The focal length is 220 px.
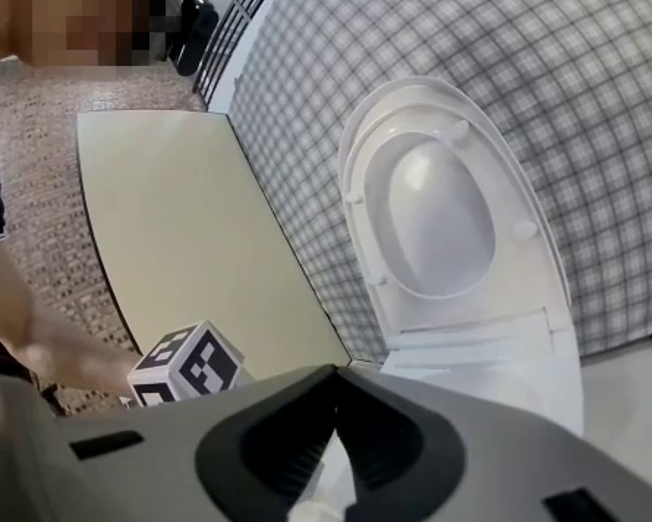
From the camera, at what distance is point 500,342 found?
12.13 inches

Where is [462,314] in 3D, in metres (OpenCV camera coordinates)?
(0.255, 0.101, 0.371)

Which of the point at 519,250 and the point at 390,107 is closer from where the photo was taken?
the point at 519,250

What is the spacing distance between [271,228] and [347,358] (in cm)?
89.3

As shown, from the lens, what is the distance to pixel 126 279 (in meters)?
0.665

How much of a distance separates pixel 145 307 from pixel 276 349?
0.592 m

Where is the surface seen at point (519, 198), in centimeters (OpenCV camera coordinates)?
(29.4, -9.4, 26.5)

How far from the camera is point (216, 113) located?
114.9cm

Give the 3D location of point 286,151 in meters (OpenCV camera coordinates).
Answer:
(-0.184, -0.503, 0.952)

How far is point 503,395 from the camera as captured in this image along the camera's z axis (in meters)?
0.275

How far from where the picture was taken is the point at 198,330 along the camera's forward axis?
17.1 cm

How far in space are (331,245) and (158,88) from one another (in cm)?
381.1

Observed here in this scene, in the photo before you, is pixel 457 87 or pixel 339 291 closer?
pixel 457 87

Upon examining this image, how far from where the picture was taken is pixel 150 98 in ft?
7.344

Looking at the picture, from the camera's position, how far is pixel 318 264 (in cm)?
112.3

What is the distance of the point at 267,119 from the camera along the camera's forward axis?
958 millimetres

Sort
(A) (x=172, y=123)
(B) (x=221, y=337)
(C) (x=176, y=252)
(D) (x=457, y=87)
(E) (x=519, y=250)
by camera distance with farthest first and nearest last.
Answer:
(A) (x=172, y=123) > (C) (x=176, y=252) > (D) (x=457, y=87) > (E) (x=519, y=250) > (B) (x=221, y=337)

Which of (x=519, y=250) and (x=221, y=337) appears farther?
(x=519, y=250)

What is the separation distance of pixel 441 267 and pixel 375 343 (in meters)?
0.727

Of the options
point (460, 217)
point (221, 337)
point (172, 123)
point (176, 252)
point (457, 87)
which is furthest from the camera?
point (172, 123)

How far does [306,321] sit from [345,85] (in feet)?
3.533

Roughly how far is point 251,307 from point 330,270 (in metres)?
0.412

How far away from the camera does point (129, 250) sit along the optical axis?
2.287 ft
